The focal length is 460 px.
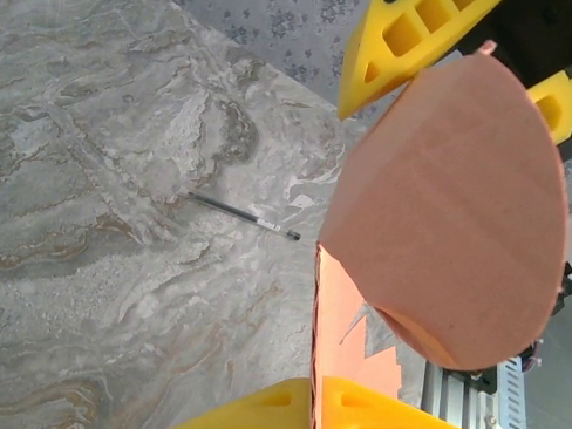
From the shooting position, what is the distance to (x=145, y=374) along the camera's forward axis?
36.9 cm

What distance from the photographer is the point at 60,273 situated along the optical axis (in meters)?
0.389

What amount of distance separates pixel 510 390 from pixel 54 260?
0.511 meters

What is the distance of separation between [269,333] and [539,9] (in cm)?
35.1

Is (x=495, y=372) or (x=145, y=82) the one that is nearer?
(x=495, y=372)

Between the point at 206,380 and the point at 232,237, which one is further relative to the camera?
the point at 232,237

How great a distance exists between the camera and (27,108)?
47.4 cm

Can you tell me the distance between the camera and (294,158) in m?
0.607

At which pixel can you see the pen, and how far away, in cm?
(244,217), 50.8 cm

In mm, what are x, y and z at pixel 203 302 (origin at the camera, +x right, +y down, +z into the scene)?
(-76, 82, 428)

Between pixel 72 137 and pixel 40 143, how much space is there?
3.1 centimetres

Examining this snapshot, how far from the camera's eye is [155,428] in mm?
348

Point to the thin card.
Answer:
(455, 219)

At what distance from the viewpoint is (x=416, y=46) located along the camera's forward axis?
145 millimetres

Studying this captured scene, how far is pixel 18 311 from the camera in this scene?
14.08 inches

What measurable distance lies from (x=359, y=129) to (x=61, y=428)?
21.95 inches

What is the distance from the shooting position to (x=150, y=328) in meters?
0.393

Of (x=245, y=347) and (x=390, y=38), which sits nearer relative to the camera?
(x=390, y=38)

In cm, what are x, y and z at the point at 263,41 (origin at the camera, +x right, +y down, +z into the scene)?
(-3.7, -28.5, 77.1)
